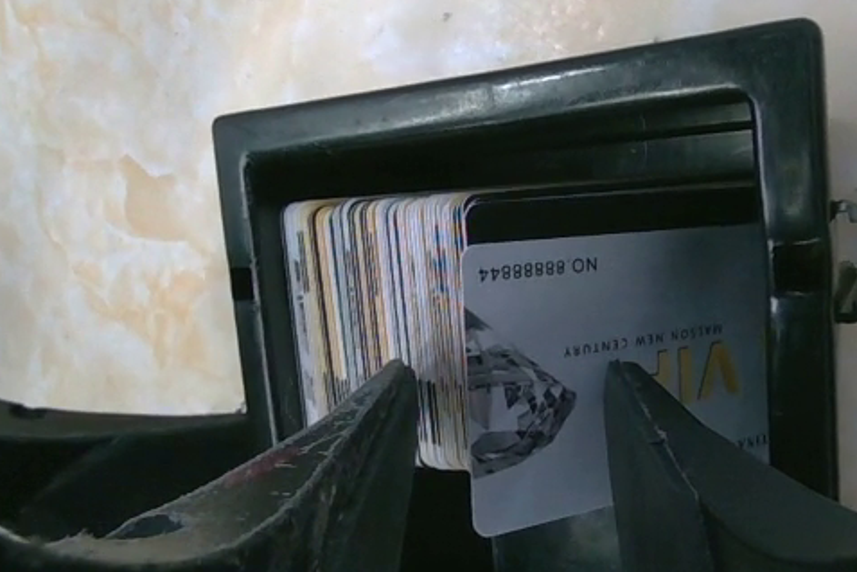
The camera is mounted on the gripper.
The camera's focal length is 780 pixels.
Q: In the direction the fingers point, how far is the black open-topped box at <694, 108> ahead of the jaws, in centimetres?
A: Around 1.5 centimetres to go.
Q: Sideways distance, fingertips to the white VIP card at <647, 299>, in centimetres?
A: For the white VIP card at <647, 299>: 2.5 centimetres to the right.
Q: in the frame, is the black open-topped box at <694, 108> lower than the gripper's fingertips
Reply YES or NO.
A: NO.
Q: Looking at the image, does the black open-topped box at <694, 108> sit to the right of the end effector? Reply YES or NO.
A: YES
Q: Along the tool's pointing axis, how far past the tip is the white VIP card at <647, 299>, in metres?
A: Something like 0.010 metres.
